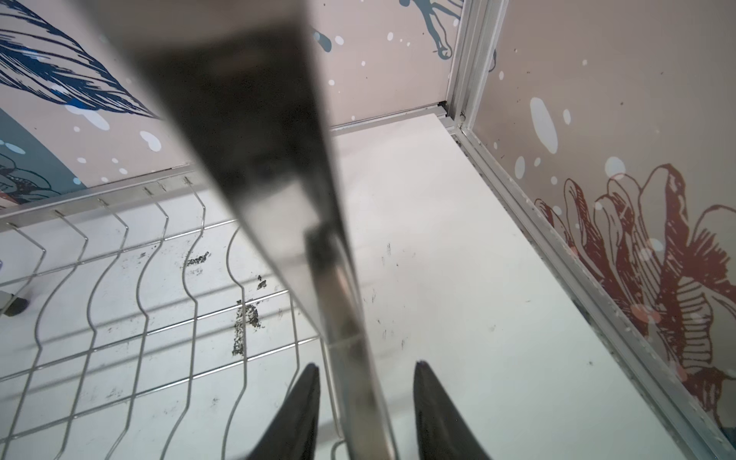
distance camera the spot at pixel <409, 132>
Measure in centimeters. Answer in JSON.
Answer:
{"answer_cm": 36.8}
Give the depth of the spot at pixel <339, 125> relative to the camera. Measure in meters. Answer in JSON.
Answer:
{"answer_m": 0.409}
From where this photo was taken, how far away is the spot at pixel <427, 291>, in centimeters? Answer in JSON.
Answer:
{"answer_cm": 23.9}
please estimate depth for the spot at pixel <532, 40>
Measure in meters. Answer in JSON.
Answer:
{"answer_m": 0.286}
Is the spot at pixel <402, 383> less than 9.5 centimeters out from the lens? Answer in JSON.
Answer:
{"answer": false}
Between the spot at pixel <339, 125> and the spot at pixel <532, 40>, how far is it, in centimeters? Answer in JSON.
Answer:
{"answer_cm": 26.1}
